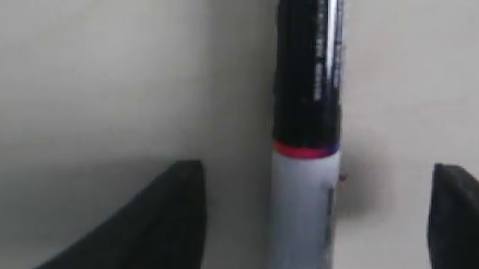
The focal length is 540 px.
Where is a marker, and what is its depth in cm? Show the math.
Pixel: (310, 74)
Opposite edges: (275, 83), (342, 85)
Span in pixels = √((342 - 275)² + (85 - 83)²) = 67 px
Physical span ≈ 1.4 cm
Distance = focal length × physical span / span in pixels = 540 × 1.4 / 67 = 11.3 cm
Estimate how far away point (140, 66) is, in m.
0.12
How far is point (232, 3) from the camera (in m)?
0.11
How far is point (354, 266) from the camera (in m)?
0.14
